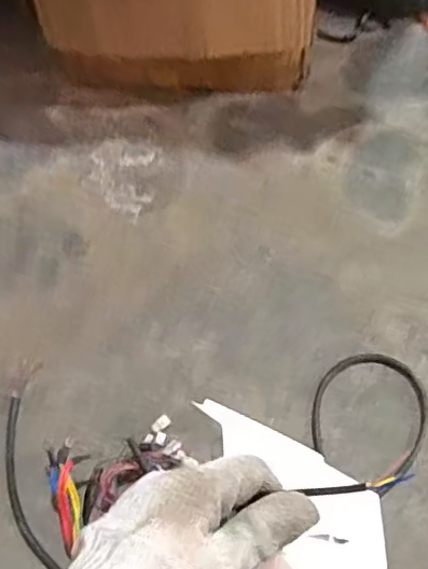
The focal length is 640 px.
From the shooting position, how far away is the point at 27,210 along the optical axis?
1228 mm

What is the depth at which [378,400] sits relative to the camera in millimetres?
1014

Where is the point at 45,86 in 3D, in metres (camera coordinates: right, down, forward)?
(-0.300, -0.346, 1.375)

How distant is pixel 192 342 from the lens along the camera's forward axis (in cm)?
108.8

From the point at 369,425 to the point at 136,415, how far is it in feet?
1.22

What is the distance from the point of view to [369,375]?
1.03m

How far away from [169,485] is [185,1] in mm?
972

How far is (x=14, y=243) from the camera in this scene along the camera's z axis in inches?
46.67

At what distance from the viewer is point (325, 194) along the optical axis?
1.21 metres

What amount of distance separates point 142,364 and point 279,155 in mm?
475

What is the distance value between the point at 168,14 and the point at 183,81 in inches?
7.54

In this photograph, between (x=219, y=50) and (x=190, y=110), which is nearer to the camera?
(x=219, y=50)

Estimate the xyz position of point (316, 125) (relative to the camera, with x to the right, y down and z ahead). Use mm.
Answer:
(201, -288, 1293)

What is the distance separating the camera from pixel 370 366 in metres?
1.04

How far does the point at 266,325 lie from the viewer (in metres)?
1.10

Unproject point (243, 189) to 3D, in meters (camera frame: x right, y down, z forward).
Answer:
(0.059, -0.161, 1.227)

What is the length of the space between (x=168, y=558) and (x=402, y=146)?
112.0 centimetres

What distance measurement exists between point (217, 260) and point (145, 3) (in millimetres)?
396

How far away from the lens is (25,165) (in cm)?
128.6

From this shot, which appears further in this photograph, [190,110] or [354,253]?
[190,110]
